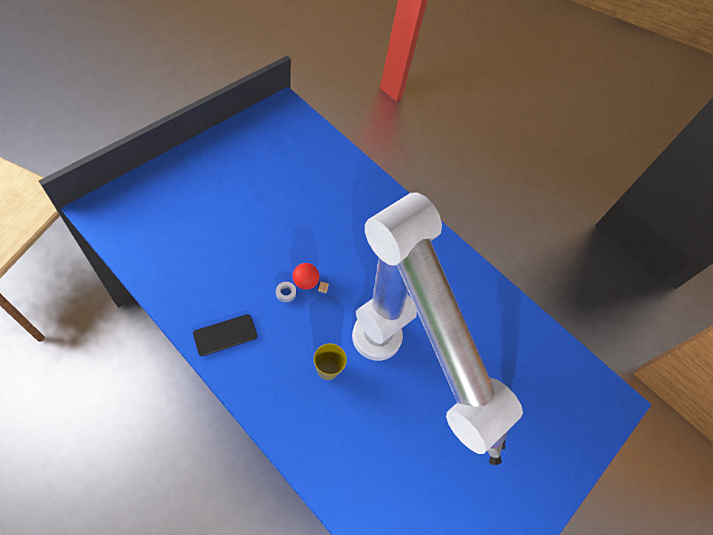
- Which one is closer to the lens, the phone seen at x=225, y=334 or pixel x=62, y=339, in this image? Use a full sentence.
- Between pixel x=62, y=339 and the phone seen at x=225, y=334, the nearer to the camera turns out to be the phone seen at x=225, y=334.
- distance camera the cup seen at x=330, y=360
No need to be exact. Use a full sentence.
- Seen from the camera, the cup seen at x=330, y=360 lies at a depth of 140 cm.
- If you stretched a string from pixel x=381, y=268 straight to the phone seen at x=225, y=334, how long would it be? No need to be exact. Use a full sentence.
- Measured in 3D, the distance from pixel x=381, y=268 to the phone seen at x=225, y=334 is 52 cm.
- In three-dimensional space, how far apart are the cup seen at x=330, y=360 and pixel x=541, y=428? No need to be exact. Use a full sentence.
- distance from the cup seen at x=330, y=360 to pixel x=541, y=428 is roughly 59 cm
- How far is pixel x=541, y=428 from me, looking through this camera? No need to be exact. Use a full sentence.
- From the lens, pixel x=541, y=428 is about 139 cm away.
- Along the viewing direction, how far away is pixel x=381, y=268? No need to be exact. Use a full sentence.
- The estimated depth of pixel x=381, y=268 from the camera is 112 cm.
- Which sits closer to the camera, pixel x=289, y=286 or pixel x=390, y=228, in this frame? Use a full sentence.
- In the comparison between pixel x=289, y=286 and pixel x=390, y=228, the closer to the camera is pixel x=390, y=228.
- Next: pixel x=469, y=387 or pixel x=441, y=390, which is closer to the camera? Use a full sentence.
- Comparing pixel x=469, y=387 and pixel x=441, y=390, the smaller distance from the camera belongs to pixel x=469, y=387.
